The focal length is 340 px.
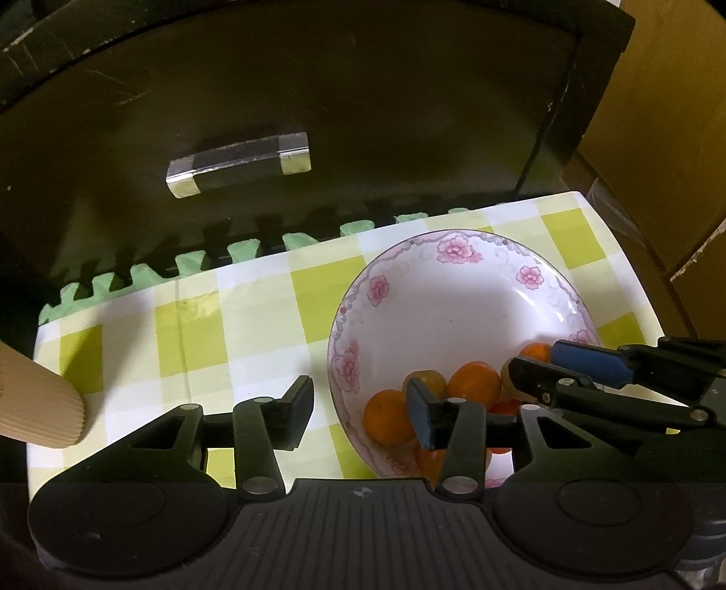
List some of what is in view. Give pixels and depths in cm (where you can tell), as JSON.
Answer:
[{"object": "green-and-white checked cloth", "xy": [254, 313], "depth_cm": 23.1}, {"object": "orange", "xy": [385, 415], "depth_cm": 16.9}, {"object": "ribbed tan cylinder", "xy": [38, 409]}, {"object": "dull yellow-brown fruit", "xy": [429, 379]}, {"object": "clear handle", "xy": [238, 164]}, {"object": "floral plate", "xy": [453, 313], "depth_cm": 22.8}]

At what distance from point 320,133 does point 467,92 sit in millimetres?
98

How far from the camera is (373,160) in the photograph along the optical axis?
0.218 metres

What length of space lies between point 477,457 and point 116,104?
0.744 feet

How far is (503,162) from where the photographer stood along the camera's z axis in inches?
9.37

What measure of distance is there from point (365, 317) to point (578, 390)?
0.133 metres

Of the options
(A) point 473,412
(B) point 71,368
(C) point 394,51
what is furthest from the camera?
(B) point 71,368

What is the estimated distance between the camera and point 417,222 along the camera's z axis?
262 mm

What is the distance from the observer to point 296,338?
225 mm

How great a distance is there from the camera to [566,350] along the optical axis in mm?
161

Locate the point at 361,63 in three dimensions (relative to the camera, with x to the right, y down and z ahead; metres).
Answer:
(0.000, -0.133, 0.152)

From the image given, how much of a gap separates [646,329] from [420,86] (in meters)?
0.278

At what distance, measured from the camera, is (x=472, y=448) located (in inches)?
2.90

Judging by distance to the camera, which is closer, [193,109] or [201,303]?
[193,109]

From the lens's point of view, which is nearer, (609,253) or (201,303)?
(201,303)

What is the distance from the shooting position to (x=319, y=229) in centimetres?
26.5

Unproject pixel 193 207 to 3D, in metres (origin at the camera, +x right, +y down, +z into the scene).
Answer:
(-0.119, -0.070, 0.213)

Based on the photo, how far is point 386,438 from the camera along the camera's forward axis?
169 millimetres
